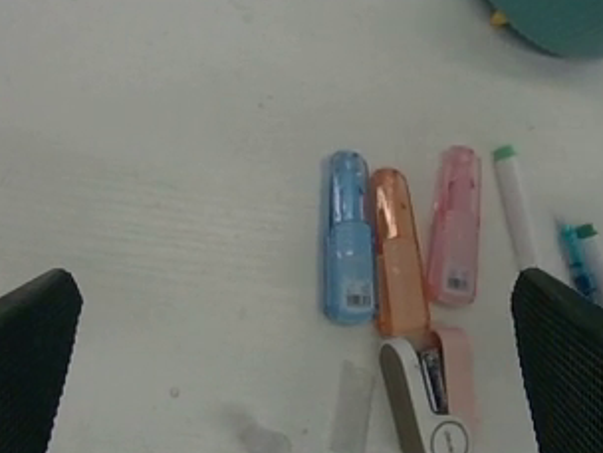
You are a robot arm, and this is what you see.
How far from the camera would you say pixel (x=405, y=227) is?
a. 163 millimeters
b. 392 millimeters
c. 253 millimeters
d. 607 millimeters
b

Given 190 millimeters, is pixel (x=401, y=24) nearer the camera than that?
a. No
b. Yes
a

Which is closest to the camera between pixel (x=26, y=267) and pixel (x=338, y=118)?
a. pixel (x=338, y=118)
b. pixel (x=26, y=267)
b

Camera distance of pixel (x=145, y=342)?
a. 73 millimeters
b. 209 millimeters
c. 124 millimeters
d. 353 millimeters
d

